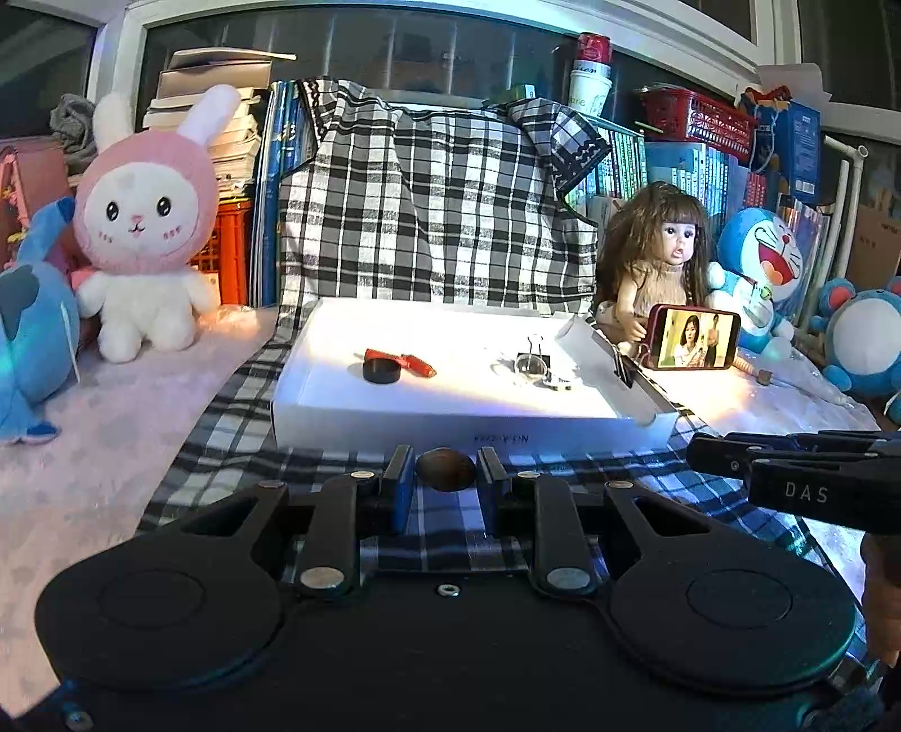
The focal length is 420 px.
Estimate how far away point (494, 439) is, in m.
0.274
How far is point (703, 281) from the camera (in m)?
0.509
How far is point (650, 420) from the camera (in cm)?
28.9
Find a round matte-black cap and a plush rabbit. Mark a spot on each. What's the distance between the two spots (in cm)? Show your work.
Round matte-black cap: at (377, 369), depth ≈ 35.8 cm
Plush rabbit: at (148, 196), depth ≈ 29.6 cm
Offset across the image ≈ 26.8 cm
Depth offset = 35.8 - 29.6 = 6.2 cm
Total distance = √(offset across the image² + depth offset²) = √(26.8² + 6.2²) = 27.5 cm
